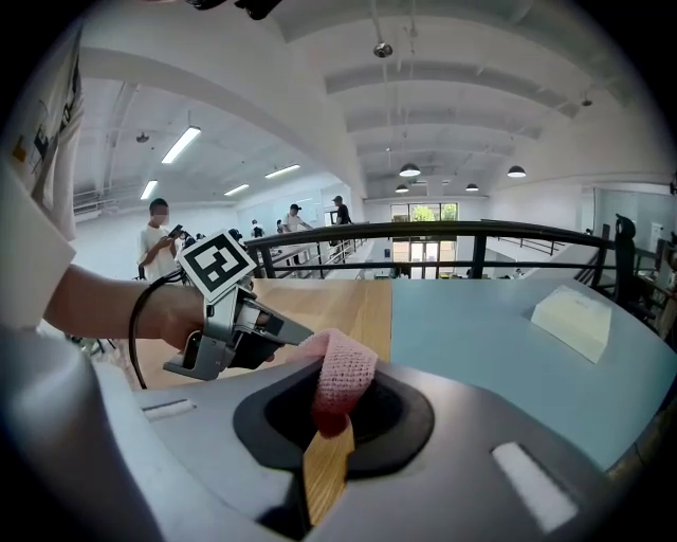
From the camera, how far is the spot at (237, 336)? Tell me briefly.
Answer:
The range from the camera to the spot at (237, 336) is 6.8 inches.
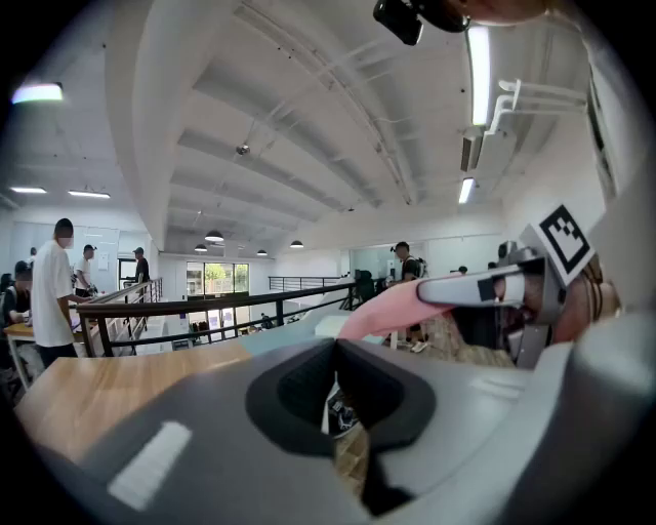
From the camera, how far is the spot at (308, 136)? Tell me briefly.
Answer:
The range from the camera to the spot at (308, 136) is 100.8 inches.
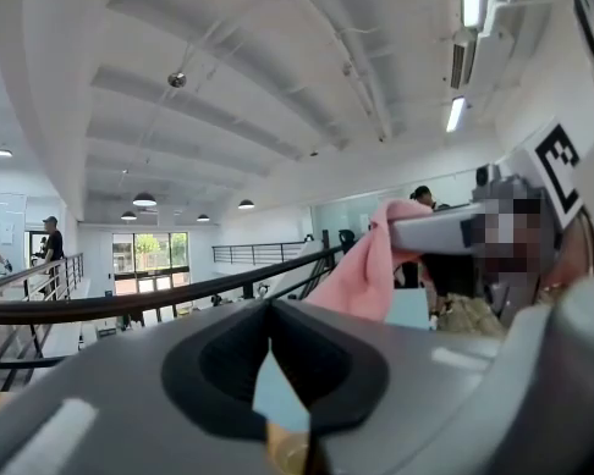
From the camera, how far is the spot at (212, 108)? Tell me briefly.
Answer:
The range from the camera to the spot at (212, 108) is 114.2 inches.
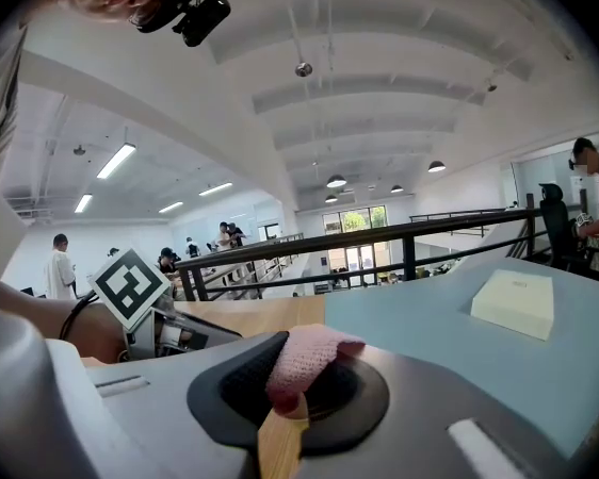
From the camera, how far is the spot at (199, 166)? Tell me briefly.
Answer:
The range from the camera to the spot at (199, 166) is 173.9 inches.
